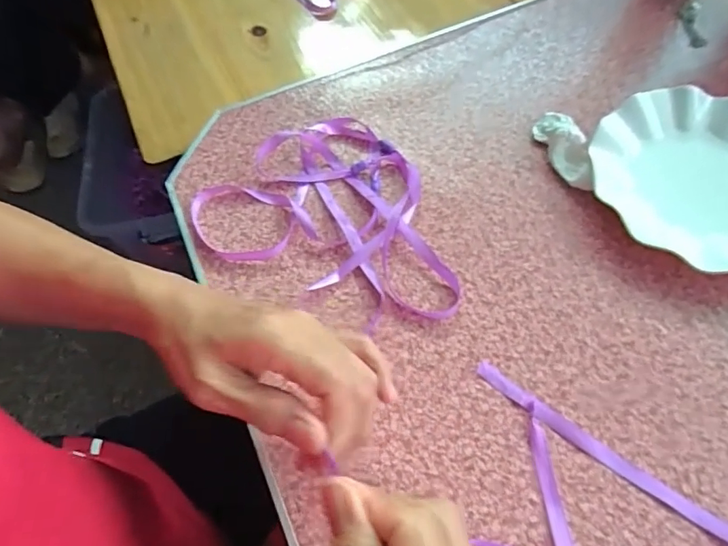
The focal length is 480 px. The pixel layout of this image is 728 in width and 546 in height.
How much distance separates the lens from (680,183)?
1.275ft

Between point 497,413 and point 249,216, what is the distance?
0.845ft

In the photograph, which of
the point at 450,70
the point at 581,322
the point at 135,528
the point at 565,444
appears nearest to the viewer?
the point at 135,528

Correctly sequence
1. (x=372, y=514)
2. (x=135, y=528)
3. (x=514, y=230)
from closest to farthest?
1. (x=372, y=514)
2. (x=135, y=528)
3. (x=514, y=230)

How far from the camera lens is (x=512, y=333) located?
35.0 centimetres

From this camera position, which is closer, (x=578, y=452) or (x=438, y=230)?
(x=578, y=452)

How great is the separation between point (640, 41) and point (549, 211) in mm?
244

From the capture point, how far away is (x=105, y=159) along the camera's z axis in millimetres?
1269

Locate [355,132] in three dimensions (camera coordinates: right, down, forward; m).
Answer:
(-0.008, -0.133, 0.453)

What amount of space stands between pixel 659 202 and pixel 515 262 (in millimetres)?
129

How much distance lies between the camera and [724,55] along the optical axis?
468 millimetres

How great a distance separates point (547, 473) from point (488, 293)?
13.1 cm

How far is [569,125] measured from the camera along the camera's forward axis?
16.24 inches

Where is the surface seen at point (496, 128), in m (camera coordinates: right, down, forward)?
(0.125, -0.137, 0.448)

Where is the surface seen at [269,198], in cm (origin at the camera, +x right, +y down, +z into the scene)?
(-8.3, -6.6, 42.4)

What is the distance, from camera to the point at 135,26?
61.9cm

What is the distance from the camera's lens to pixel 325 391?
0.230m

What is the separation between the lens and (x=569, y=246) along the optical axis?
379 mm

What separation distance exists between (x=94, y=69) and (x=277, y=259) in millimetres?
1320

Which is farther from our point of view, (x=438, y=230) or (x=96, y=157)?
(x=96, y=157)

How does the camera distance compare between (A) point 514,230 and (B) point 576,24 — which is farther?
(B) point 576,24

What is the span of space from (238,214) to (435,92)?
0.230m

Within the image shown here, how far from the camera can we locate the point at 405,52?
1.654ft
